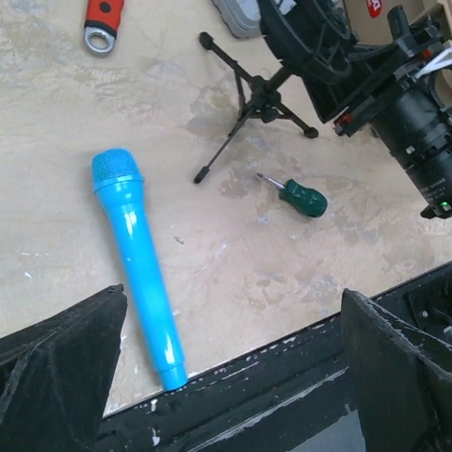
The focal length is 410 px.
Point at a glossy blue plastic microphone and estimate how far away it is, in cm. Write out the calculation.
Position in the image: (115, 169)
Opposite edges: (107, 150), (186, 382)
Size in pixels = √((186 − 107)² + (382 − 150)²) = 245 px
True size ≈ 23.2 cm
Depth = focal length × true size / size in pixels = 410 × 23.2 / 245 = 38.8 cm
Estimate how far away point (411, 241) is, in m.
0.62
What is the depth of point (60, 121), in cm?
40.6
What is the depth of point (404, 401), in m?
0.09
